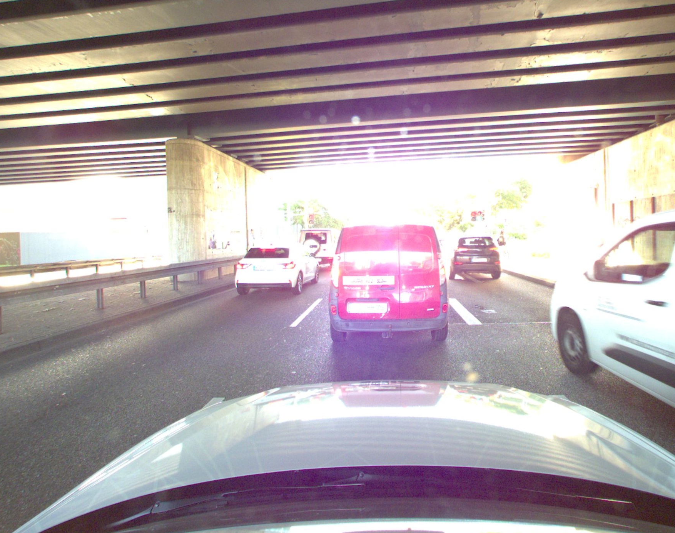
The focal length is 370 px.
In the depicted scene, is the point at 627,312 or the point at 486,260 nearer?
the point at 627,312

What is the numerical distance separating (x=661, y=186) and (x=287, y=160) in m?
14.8

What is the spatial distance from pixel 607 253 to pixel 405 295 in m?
2.51

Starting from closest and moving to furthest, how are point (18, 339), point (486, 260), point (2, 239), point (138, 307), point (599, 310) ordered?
point (599, 310) → point (18, 339) → point (138, 307) → point (486, 260) → point (2, 239)

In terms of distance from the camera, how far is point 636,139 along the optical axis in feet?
36.6

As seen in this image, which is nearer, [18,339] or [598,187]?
[18,339]

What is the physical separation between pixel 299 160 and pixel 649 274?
53.3ft

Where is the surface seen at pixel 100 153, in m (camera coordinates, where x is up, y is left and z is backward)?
(4.86, 10.01, -17.20)

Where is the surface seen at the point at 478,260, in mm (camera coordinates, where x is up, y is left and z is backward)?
(186, -4837, -12150)

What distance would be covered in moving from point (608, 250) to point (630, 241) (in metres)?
0.36

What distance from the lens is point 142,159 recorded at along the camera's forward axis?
17814 millimetres

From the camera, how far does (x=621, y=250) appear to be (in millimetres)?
3201

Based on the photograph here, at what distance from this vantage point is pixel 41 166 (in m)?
19.4

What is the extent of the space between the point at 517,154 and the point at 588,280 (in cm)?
1549

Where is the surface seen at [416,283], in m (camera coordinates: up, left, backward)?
(-0.23, -1.12, -5.13)

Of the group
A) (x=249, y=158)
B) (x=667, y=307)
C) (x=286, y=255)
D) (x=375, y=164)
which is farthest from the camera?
(x=375, y=164)

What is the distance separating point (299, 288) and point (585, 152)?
1497 centimetres

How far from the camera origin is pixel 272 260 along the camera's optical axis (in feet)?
33.7

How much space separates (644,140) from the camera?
1077 cm

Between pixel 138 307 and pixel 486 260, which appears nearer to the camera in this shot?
pixel 138 307

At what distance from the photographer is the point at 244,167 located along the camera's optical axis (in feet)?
56.2

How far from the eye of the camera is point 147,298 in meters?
9.57

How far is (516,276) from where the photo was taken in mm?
13279
